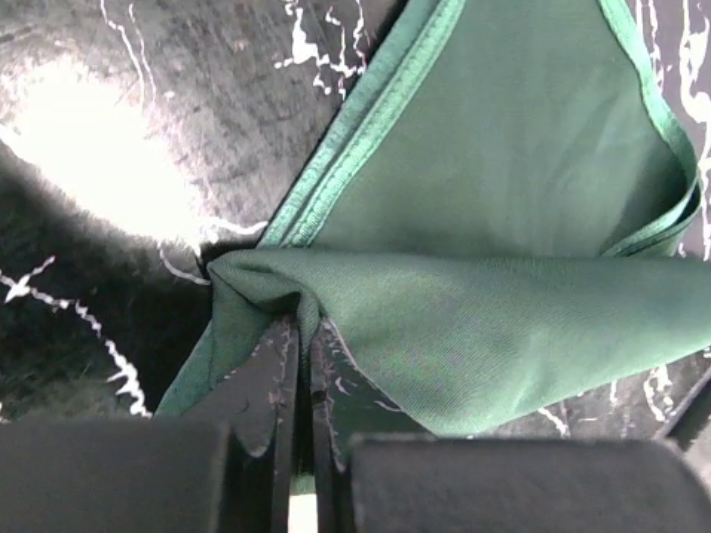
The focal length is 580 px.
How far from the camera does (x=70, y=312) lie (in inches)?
4.70

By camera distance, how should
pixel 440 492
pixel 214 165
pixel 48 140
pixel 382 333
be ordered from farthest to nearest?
pixel 382 333 > pixel 214 165 > pixel 48 140 > pixel 440 492

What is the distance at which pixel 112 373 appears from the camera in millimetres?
129

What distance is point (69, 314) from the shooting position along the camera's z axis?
0.119 metres

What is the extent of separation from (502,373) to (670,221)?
127 millimetres

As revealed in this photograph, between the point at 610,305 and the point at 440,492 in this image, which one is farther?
the point at 610,305

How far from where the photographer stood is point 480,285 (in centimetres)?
18.3

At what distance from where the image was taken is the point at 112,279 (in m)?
0.123

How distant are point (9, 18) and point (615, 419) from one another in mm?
302

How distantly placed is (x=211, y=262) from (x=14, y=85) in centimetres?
5.5

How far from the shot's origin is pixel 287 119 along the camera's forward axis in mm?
139

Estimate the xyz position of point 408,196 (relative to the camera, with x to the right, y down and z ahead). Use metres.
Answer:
(0.015, -0.020, 0.169)

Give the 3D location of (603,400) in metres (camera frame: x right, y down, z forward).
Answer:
(0.118, 0.064, 0.284)

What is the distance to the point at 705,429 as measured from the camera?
375mm

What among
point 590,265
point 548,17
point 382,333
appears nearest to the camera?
point 382,333

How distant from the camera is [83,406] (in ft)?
0.415

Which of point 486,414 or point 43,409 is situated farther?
point 486,414

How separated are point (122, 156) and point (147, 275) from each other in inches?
1.07

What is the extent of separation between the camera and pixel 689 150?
25.3cm

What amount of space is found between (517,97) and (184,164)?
0.371 ft

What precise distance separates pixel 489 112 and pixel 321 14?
0.220ft

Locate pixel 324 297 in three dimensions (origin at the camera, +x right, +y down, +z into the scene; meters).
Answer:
(-0.008, 0.008, 0.154)

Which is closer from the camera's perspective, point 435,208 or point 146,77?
point 146,77
